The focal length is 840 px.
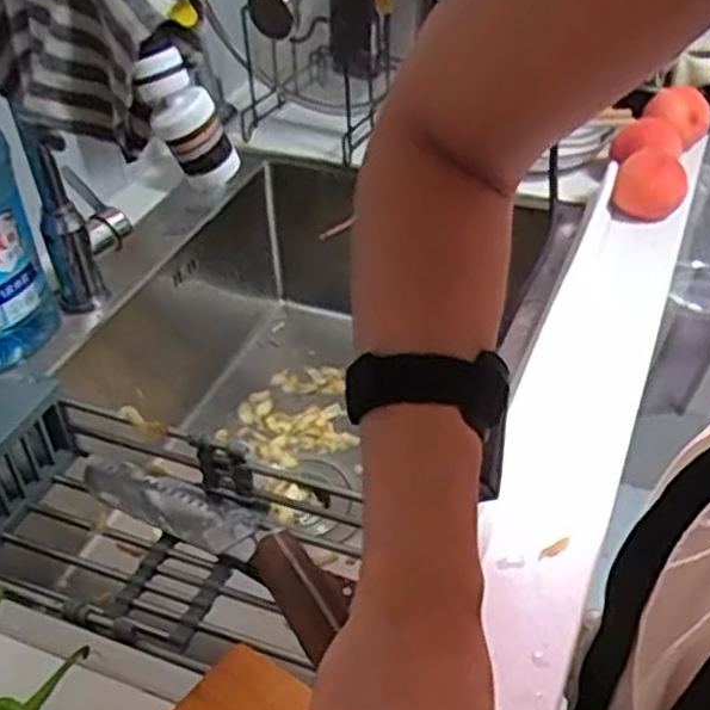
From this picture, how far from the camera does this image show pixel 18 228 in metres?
0.683

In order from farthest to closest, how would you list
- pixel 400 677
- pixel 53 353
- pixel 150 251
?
pixel 150 251 > pixel 53 353 > pixel 400 677

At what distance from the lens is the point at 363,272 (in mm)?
369

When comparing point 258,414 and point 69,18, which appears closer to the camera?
point 69,18

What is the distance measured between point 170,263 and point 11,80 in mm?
274

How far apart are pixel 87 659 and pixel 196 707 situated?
0.080m

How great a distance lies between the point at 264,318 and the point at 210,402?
17.1 centimetres

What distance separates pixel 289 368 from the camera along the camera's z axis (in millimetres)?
1042

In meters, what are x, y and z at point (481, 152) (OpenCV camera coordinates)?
(0.052, -0.082, 0.359)

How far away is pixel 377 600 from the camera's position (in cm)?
34.1

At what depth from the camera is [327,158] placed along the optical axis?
1.047 meters

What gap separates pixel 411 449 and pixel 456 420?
0.023m

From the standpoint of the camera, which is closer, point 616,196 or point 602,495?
point 602,495

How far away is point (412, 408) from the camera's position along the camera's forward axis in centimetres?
36.2

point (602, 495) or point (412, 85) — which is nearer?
point (412, 85)

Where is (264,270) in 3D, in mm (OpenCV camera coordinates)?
(-115, -104, 1077)

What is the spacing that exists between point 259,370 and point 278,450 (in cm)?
13.9

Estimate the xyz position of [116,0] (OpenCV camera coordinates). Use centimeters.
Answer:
(-14.3, -21.0, 53.0)

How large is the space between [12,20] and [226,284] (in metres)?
0.447

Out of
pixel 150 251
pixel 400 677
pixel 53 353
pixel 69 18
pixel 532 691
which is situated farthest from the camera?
pixel 150 251

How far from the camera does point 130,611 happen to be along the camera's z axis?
0.628m

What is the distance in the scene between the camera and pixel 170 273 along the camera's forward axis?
34.80 inches

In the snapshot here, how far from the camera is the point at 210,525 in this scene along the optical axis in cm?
67.5
